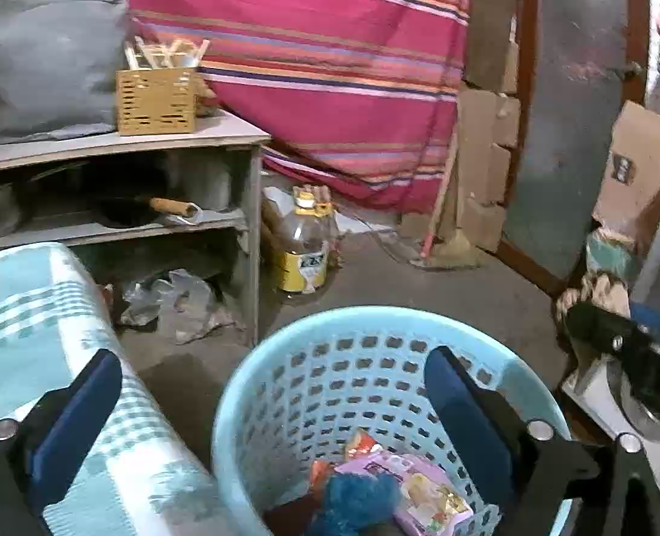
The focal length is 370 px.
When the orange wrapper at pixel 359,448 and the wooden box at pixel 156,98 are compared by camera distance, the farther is the wooden box.
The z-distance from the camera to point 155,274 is 0.89 m.
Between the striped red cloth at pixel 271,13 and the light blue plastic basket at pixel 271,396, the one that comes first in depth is the light blue plastic basket.
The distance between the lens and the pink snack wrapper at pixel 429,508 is 0.27 m.
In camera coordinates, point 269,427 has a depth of 0.29 m.
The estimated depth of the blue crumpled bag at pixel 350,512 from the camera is 0.26 m.
